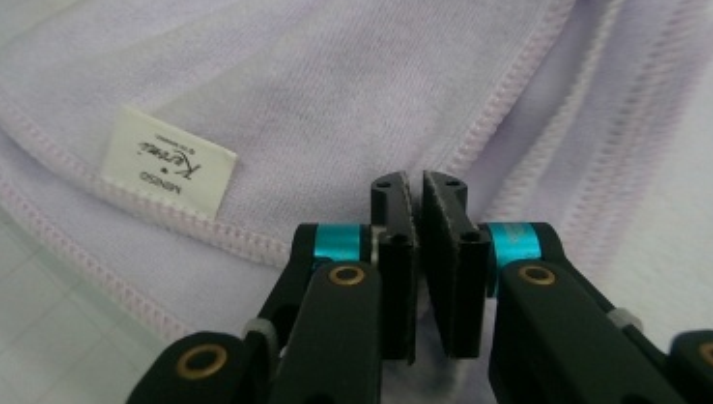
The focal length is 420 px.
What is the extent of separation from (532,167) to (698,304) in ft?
0.215

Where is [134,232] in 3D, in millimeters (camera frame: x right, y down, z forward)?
(-68, 9, 131)

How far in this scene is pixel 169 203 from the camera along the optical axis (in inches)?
5.32

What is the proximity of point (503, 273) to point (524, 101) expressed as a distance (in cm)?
11.0

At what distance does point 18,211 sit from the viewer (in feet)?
0.477

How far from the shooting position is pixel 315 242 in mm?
86

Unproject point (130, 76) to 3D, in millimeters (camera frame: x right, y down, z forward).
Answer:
(-93, -52, 175)

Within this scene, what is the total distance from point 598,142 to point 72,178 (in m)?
0.181

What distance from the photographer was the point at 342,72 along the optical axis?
0.537 ft

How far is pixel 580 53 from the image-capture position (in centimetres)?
16.2

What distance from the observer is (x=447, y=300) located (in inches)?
3.26

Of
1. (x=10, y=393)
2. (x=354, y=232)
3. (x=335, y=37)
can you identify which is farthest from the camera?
(x=335, y=37)

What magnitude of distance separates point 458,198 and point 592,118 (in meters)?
0.088

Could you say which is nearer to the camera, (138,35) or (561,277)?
(561,277)

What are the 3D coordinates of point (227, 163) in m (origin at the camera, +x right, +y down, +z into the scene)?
(-0.044, -0.013, 0.145)

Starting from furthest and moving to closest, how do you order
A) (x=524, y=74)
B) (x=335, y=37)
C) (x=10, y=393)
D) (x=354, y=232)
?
(x=335, y=37)
(x=524, y=74)
(x=10, y=393)
(x=354, y=232)

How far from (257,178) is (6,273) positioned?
83mm

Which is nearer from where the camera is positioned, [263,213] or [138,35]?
[263,213]

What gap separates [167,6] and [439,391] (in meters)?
0.198

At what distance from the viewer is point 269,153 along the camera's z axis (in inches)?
5.89

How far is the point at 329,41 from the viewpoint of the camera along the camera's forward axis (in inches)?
6.59

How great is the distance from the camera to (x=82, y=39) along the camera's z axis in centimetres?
18.6
